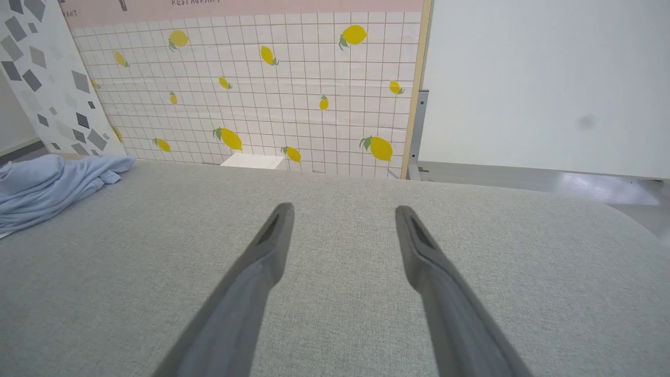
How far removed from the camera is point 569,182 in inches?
39.65

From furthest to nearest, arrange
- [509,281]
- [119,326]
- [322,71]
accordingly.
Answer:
[322,71] → [509,281] → [119,326]

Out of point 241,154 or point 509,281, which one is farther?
point 241,154

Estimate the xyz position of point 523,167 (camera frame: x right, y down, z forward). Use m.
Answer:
(0.760, -0.078, 1.013)

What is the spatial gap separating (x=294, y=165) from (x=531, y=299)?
2.838 feet

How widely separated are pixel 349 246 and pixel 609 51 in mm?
1085

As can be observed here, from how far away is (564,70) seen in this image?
0.81 metres

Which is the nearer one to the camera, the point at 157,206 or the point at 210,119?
the point at 157,206

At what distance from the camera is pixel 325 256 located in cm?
28.1

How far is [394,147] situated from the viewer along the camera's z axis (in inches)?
35.32

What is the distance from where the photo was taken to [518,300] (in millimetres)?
243

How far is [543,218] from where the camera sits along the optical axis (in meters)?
0.35

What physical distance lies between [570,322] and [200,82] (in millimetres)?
1101

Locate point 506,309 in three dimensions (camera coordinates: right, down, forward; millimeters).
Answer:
(162, 114, 235)

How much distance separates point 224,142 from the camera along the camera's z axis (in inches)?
40.58

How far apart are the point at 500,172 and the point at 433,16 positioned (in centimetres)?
65.0

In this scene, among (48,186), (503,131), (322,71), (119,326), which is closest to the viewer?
(119,326)

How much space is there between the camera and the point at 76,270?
0.27 meters

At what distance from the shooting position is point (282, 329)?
0.703 feet

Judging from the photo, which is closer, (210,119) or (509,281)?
(509,281)

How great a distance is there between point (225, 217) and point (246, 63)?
693mm

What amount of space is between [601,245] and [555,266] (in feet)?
0.32

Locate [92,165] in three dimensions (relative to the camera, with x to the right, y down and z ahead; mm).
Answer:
(-405, -37, 418)
